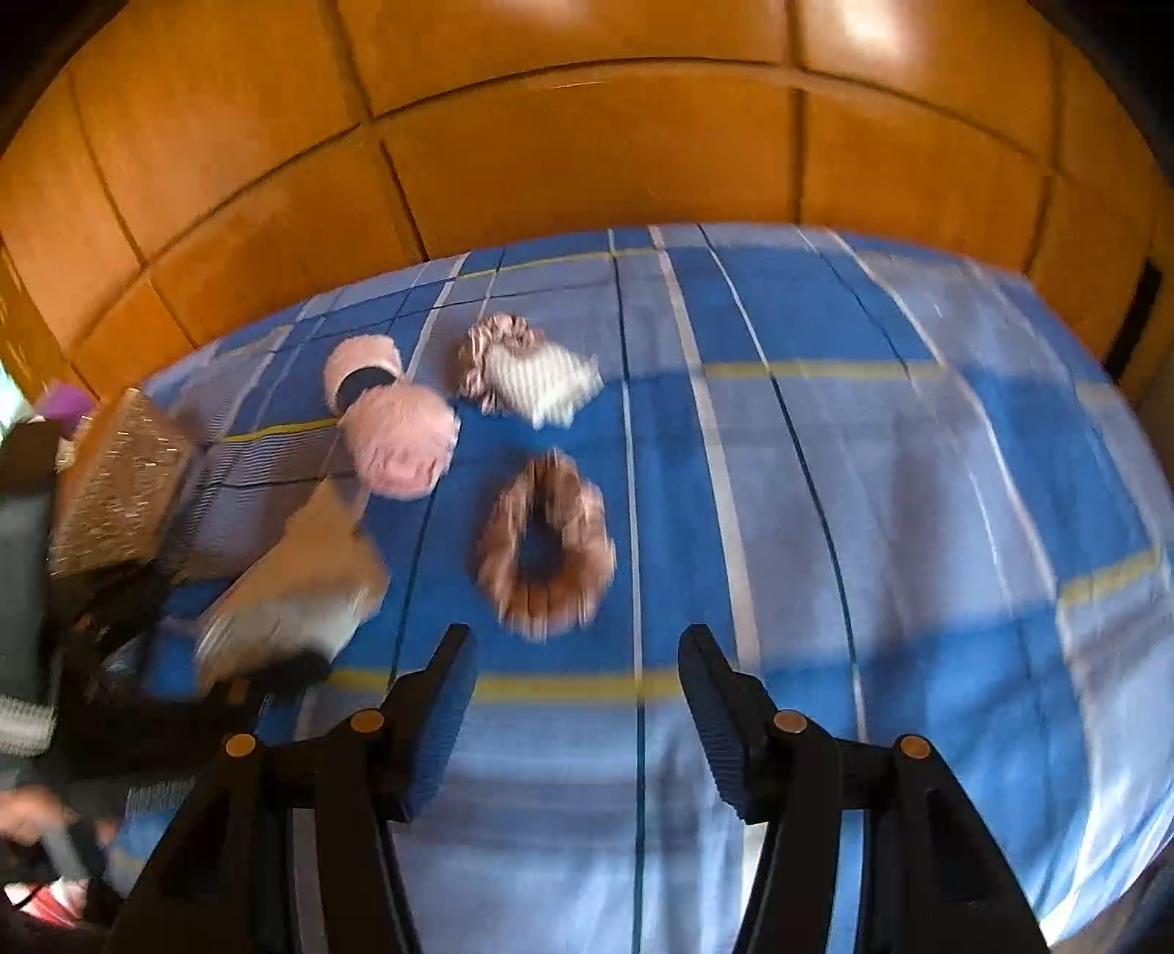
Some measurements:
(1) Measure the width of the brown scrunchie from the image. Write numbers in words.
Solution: two inches
